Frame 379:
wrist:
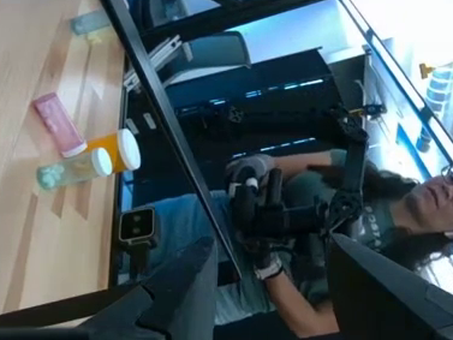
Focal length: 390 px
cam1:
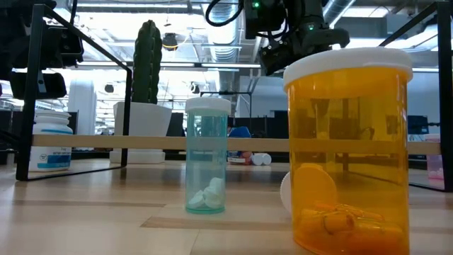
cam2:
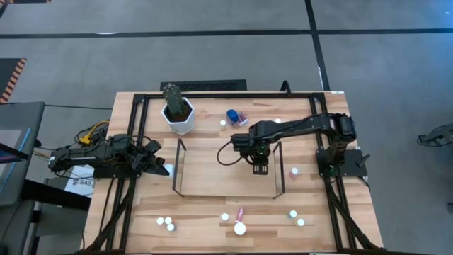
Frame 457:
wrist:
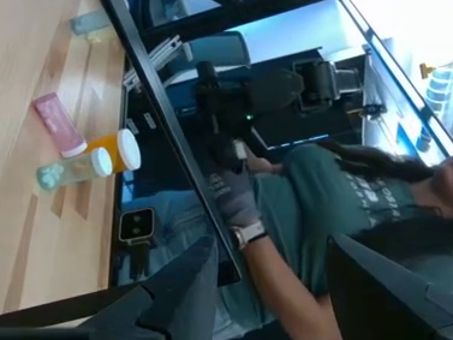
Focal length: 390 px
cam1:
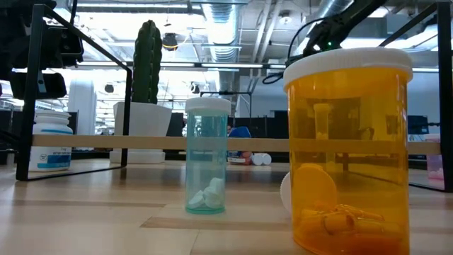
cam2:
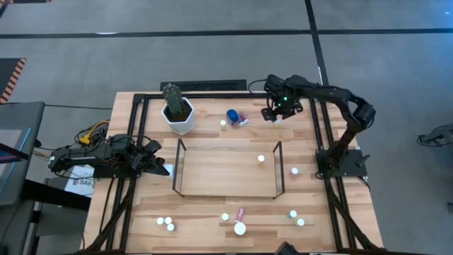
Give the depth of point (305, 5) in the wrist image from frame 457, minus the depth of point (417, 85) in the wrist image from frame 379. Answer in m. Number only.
-2.55
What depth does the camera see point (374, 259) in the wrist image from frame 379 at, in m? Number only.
0.09
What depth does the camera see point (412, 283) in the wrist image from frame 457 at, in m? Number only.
0.07
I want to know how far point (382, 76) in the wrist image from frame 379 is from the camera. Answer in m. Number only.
3.47
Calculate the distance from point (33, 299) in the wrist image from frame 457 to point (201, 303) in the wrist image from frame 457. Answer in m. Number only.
0.28
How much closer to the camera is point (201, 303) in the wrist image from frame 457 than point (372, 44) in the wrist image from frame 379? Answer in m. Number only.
3.36
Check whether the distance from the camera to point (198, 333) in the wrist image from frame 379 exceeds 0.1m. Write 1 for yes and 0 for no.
0
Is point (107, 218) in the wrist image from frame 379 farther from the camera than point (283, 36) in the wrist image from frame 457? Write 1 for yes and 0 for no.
0
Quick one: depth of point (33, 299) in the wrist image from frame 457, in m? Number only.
0.31
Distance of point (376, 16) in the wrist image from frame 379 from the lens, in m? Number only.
3.46
